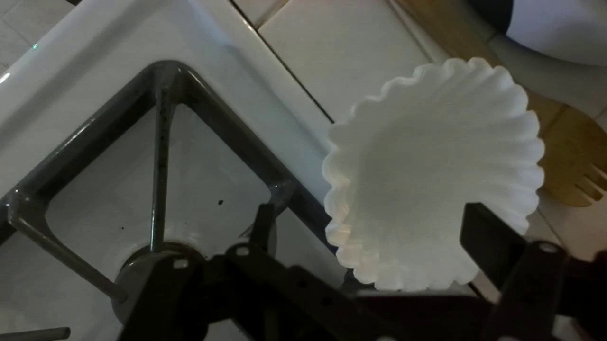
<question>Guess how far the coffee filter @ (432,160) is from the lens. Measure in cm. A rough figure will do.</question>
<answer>~26 cm</answer>
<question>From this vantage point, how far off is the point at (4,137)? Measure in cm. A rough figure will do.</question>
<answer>~21 cm</answer>
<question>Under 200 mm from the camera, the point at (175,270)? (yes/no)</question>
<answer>Yes</answer>
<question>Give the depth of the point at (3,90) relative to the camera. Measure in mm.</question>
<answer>~202 mm</answer>
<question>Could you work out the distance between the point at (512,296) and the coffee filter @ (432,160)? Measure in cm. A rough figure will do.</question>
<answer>~19 cm</answer>
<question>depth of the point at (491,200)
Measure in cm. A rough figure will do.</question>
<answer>~25 cm</answer>
